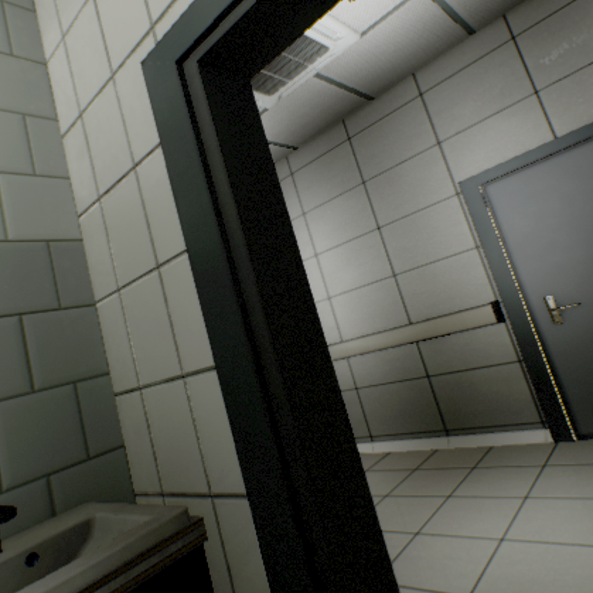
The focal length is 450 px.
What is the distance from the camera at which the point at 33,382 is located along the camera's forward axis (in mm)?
1419

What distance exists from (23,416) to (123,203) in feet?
2.37

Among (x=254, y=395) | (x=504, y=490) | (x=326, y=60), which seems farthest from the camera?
(x=326, y=60)

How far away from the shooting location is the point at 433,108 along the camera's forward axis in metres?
3.94

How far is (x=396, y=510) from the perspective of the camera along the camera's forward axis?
326cm

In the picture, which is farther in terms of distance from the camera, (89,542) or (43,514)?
(43,514)

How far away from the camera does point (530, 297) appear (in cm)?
365

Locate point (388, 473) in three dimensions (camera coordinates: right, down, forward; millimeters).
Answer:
(774, 1484, 4030)

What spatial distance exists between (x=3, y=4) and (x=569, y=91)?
3.60 m

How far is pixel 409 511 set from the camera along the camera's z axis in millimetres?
3180

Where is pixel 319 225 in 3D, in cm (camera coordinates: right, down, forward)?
(24, -79, 488)

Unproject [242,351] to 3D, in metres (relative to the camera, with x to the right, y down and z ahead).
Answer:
(-0.14, 0.13, 1.13)

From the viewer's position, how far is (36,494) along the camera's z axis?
4.45 ft

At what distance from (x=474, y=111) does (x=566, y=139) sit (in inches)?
29.7

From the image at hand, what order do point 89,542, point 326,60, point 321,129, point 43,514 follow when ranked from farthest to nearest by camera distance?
1. point 321,129
2. point 326,60
3. point 43,514
4. point 89,542

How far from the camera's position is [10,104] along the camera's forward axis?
5.15 ft

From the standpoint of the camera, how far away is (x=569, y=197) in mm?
3389

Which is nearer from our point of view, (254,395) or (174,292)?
(254,395)

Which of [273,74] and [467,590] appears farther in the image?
[273,74]

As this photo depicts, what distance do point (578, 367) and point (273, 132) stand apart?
10.7 feet

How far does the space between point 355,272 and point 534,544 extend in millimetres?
2748

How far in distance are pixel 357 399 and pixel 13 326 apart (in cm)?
386

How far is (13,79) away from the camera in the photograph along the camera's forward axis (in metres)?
1.60
